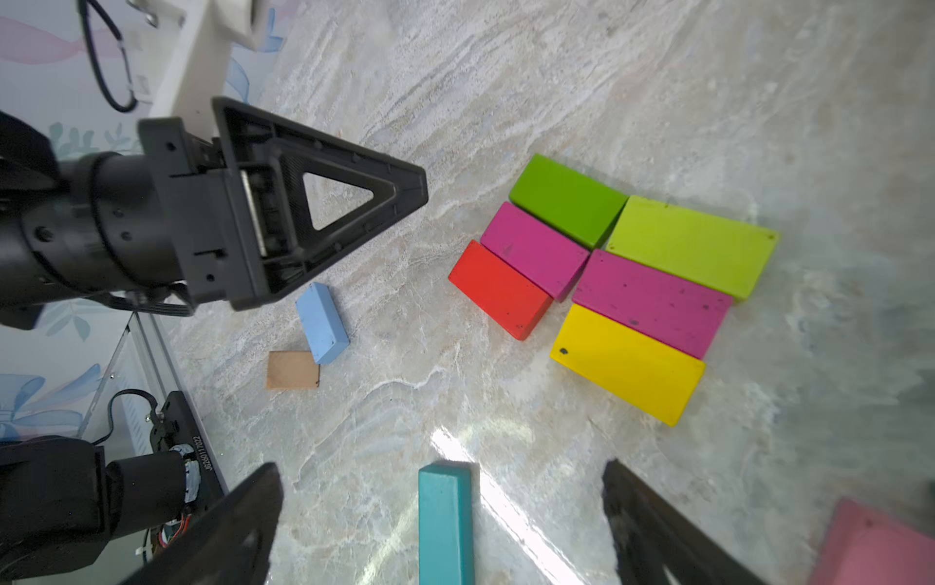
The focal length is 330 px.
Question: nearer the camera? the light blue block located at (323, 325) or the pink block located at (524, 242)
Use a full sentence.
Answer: Between the light blue block located at (323, 325) and the pink block located at (524, 242), the one that comes first in depth is the pink block.

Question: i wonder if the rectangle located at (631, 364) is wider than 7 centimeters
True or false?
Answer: False

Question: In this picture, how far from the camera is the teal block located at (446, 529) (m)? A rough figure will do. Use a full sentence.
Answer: The depth of the teal block located at (446, 529) is 0.18 meters.

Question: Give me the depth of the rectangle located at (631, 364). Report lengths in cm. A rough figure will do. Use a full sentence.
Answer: The camera sees the rectangle located at (631, 364) at a depth of 15 centimeters.

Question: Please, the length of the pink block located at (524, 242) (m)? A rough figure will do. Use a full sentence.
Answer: The longest visible dimension of the pink block located at (524, 242) is 0.06 meters.

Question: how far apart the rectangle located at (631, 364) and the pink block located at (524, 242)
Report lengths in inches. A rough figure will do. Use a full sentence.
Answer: A straight line from the rectangle located at (631, 364) to the pink block located at (524, 242) would be 3 inches long.

